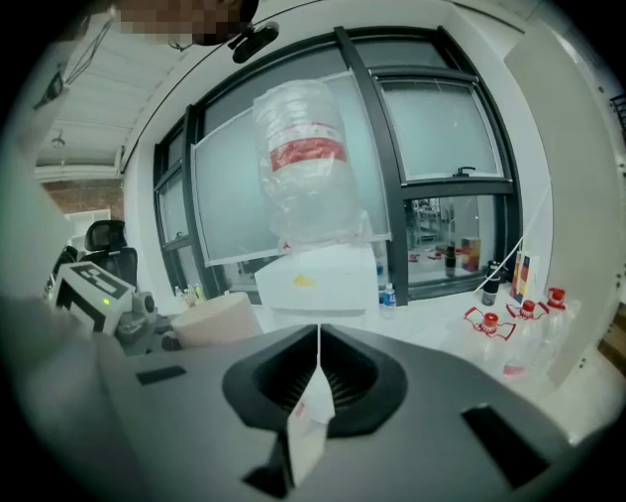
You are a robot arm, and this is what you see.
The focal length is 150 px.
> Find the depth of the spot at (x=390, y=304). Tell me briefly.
Seen from the camera, the spot at (x=390, y=304) lies at a depth of 27 inches.
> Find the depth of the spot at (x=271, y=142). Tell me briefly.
Seen from the camera, the spot at (x=271, y=142) lies at a depth of 12 inches.
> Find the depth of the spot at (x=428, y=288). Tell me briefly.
Seen from the camera, the spot at (x=428, y=288) lies at a depth of 32 inches.
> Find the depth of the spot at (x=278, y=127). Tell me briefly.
Seen from the camera, the spot at (x=278, y=127) lies at a depth of 12 inches.
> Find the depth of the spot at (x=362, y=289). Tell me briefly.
Seen from the camera, the spot at (x=362, y=289) lies at a depth of 11 inches.
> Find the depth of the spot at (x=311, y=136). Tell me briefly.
Seen from the camera, the spot at (x=311, y=136) lies at a depth of 11 inches.
